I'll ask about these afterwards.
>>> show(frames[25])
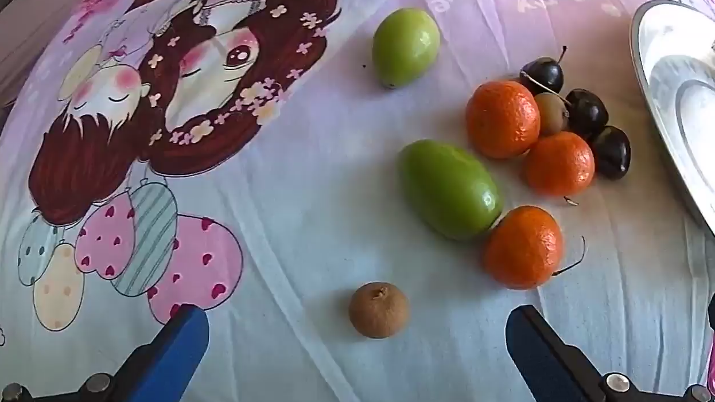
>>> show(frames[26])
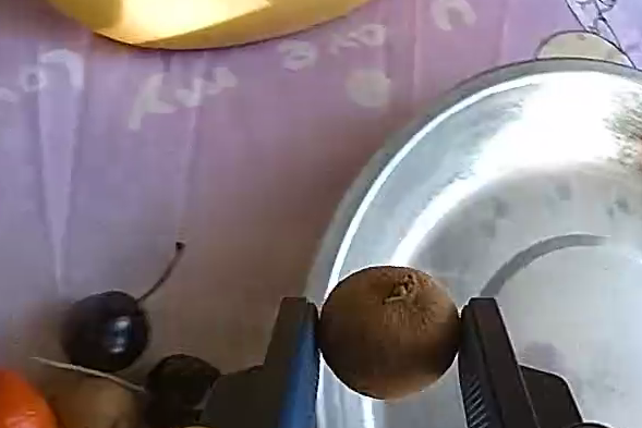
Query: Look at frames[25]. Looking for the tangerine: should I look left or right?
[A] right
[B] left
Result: A
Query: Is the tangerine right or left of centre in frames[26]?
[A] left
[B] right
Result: A
